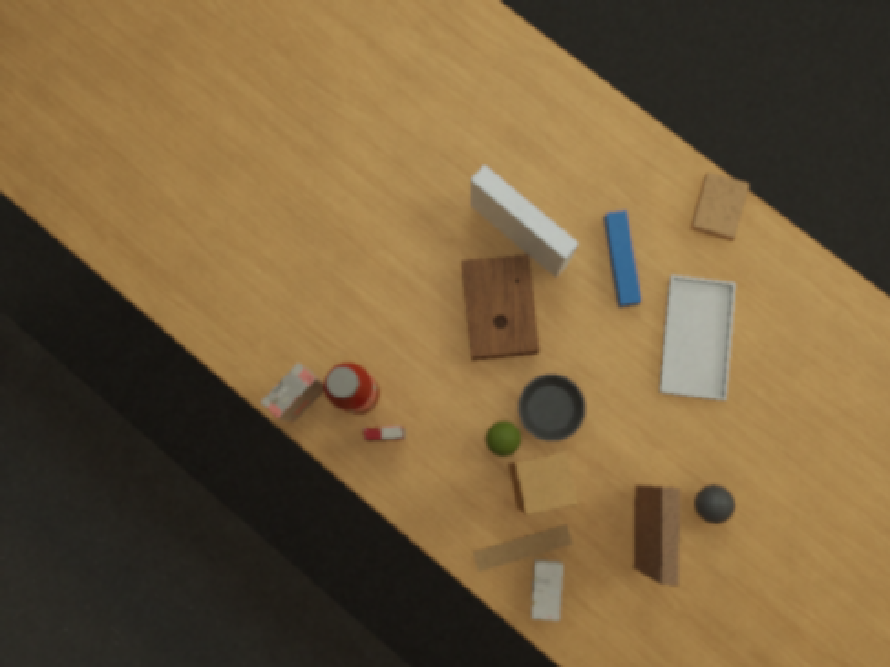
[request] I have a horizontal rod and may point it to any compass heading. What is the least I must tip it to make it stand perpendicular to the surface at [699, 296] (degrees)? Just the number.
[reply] 90
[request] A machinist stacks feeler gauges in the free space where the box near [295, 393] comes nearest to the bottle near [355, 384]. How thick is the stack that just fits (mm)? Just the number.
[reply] 11
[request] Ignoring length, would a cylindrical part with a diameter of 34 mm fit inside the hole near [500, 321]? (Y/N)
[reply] N
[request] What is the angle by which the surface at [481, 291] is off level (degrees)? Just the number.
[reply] 0
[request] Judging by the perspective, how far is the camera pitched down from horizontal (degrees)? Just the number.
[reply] 80
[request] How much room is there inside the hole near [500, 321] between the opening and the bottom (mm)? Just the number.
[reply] 18
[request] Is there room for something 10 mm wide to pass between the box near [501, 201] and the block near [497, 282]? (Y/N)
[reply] N
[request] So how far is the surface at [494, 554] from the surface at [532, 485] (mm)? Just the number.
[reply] 158
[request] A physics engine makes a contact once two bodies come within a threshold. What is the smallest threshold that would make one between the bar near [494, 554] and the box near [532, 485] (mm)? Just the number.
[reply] 28
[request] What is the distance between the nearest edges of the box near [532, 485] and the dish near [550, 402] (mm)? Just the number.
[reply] 14
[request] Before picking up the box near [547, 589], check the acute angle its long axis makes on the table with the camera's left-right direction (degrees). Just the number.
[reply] 85
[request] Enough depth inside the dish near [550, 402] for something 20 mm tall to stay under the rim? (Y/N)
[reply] N
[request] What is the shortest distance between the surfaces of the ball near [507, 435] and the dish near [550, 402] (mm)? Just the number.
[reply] 8
